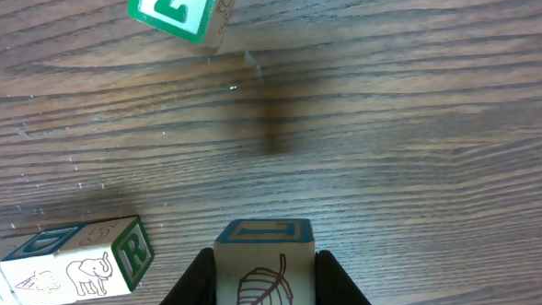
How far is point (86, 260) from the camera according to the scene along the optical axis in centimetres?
14.5

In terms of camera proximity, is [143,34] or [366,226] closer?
[143,34]

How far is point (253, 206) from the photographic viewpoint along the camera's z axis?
16.5 centimetres

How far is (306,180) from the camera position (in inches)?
6.26

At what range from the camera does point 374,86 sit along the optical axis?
142 millimetres

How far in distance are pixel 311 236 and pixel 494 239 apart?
13.9 centimetres

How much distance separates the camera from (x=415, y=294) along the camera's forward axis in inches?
7.04

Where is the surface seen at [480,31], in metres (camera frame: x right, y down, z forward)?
(0.095, -0.054, 0.132)

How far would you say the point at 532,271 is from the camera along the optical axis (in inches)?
6.68

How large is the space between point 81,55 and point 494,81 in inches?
7.78

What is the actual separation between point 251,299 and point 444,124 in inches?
4.88

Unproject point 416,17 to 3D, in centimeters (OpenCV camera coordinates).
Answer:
(6.5, -6.0, 13.2)

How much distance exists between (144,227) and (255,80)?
106 mm

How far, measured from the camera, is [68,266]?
0.147m

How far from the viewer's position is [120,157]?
0.160 meters

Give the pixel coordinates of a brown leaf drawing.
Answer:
(263, 287)

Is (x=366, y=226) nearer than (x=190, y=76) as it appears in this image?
No
